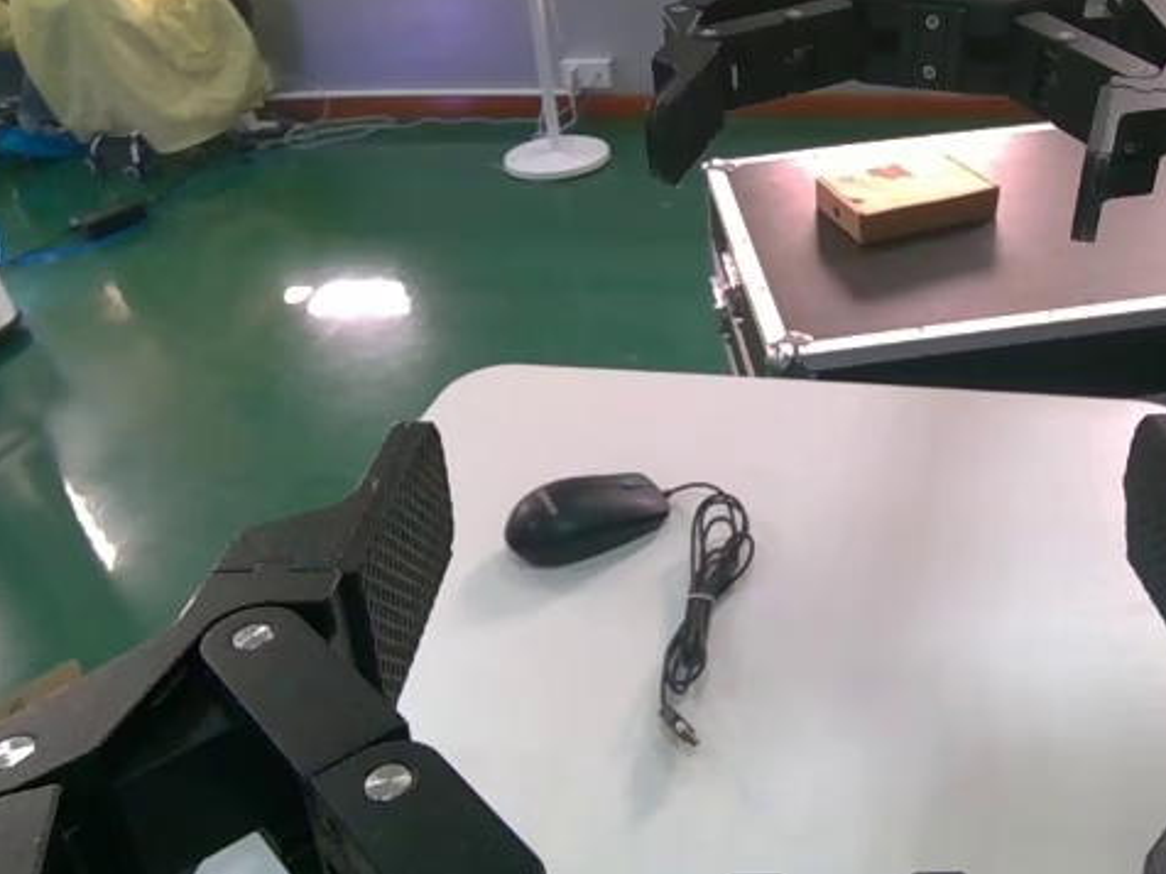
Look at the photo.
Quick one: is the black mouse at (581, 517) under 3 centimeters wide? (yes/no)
no
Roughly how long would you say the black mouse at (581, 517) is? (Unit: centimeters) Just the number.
10.7
